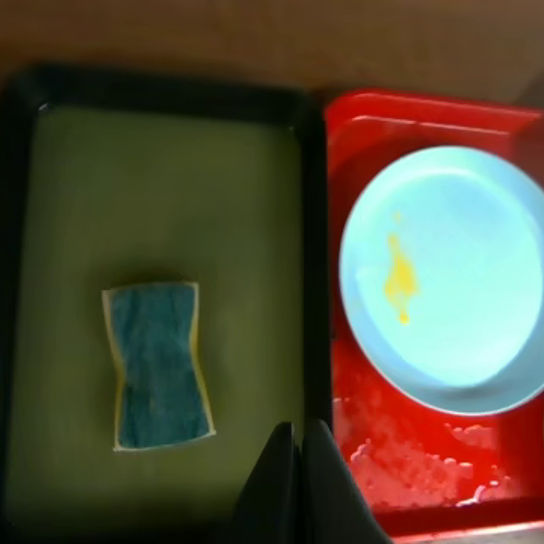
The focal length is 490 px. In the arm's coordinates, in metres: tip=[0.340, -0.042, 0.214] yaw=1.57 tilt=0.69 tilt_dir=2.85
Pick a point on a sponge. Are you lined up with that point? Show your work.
Sponge: pixel (163, 417)
Spot straight below the gripper: (222, 395)
Error right in the image ≈ -0.034 m
Error up in the image ≈ -0.011 m
Image right, in the arm's axes = (cos(yaw), sin(yaw)) = (cos(1.57), sin(1.57)) = (0.001, 1.000)
Image up, in the arm's axes = (-sin(yaw), cos(yaw)) = (-1.000, 0.001)
Move = error right × image right + error up × image up = -0.034 × (0.001, 1.000) + (-0.011) × (-1.000, 0.001) = (0.011, -0.034) m
Target = tip + move = (0.340, -0.042) + (0.011, -0.034) = (0.351, -0.076) m
Length of the move = √(0.011² + (-0.034)²) = 0.036 m
Lined up (within 0.02 m)? 0.036 ≥ 0.02, so no
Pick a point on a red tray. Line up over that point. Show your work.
Red tray: pixel (449, 470)
Spot straight below the gripper: (222, 395)
Error right in the image ≈ 0.157 m
Error up in the image ≈ -0.051 m
Image right, in the arm's axes = (cos(yaw), sin(yaw)) = (cos(1.57), sin(1.57)) = (0.001, 1.000)
Image up, in the arm's axes = (-sin(yaw), cos(yaw)) = (-1.000, 0.001)
Move = error right × image right + error up × image up = 0.157 × (0.001, 1.000) + (-0.051) × (-1.000, 0.001) = (0.051, 0.157) m
Target = tip + move = (0.340, -0.042) + (0.051, 0.157) = (0.391, 0.115) m
Length of the move = √(0.051² + 0.157²) = 0.165 m
Lined up to begin with (within 0.02 m)? 0.165 ≥ 0.02, so no
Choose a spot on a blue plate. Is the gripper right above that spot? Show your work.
Blue plate: pixel (463, 278)
Spot straight below the gripper: (222, 395)
Error right in the image ≈ 0.171 m
Error up in the image ≈ 0.083 m
Image right, in the arm's axes = (cos(yaw), sin(yaw)) = (cos(1.57), sin(1.57)) = (0.001, 1.000)
Image up, in the arm's axes = (-sin(yaw), cos(yaw)) = (-1.000, 0.001)
Move = error right × image right + error up × image up = 0.171 × (0.001, 1.000) + 0.083 × (-1.000, 0.001) = (-0.083, 0.171) m
Target = tip + move = (0.340, -0.042) + (-0.083, 0.171) = (0.257, 0.129) m
Length of the move = √((-0.083)² + 0.171²) = 0.190 m
Lined up (within 0.02 m)? 0.190 ≥ 0.02, so no
